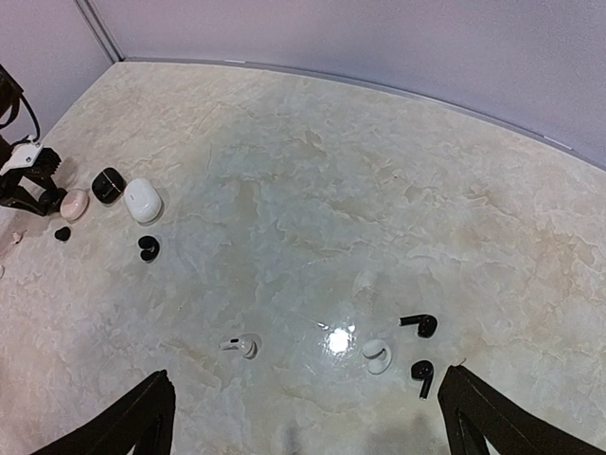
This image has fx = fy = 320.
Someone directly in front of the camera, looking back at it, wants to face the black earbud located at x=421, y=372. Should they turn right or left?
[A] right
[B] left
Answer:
[B]
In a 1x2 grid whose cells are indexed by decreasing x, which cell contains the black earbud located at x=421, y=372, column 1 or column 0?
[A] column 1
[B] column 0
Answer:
[B]
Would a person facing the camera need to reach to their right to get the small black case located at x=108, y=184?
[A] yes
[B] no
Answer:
[A]
